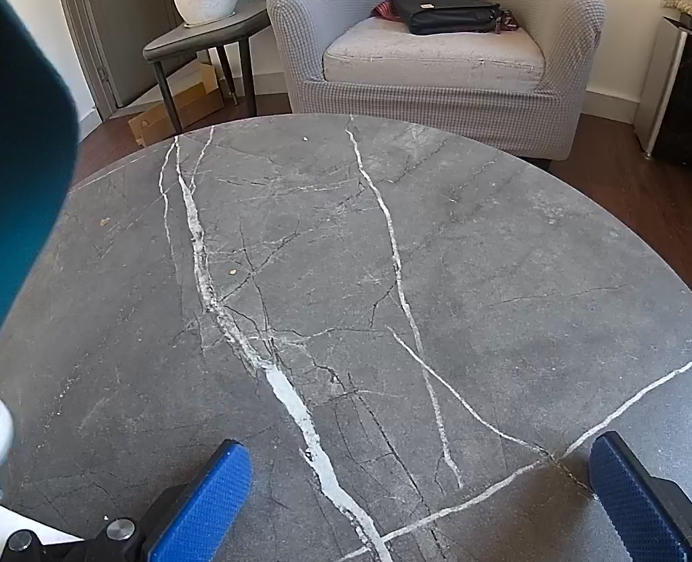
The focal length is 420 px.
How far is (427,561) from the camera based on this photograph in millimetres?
90

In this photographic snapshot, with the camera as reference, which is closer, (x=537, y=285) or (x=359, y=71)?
(x=537, y=285)

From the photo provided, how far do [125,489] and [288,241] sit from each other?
4.71 inches

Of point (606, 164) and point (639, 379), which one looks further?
point (606, 164)

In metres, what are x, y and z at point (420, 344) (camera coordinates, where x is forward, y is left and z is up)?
(0.136, -0.025, -0.021)

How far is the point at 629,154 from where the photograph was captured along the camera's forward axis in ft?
3.558

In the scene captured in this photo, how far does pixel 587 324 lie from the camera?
130 mm

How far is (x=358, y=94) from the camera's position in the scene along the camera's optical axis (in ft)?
2.867

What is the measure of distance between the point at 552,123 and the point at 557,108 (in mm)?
40

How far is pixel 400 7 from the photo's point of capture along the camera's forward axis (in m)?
0.936

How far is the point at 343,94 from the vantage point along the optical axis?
88.4 centimetres

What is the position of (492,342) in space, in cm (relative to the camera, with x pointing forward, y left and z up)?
(13.2, -4.9, -2.0)

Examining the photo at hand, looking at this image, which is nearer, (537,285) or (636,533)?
(636,533)

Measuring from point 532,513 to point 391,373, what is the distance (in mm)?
62

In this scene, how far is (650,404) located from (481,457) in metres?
0.061

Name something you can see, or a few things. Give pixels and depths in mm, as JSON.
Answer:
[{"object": "round grey marble table", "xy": [419, 304], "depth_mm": 147}]

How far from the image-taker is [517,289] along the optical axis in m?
0.145

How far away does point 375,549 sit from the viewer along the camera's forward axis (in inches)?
3.72
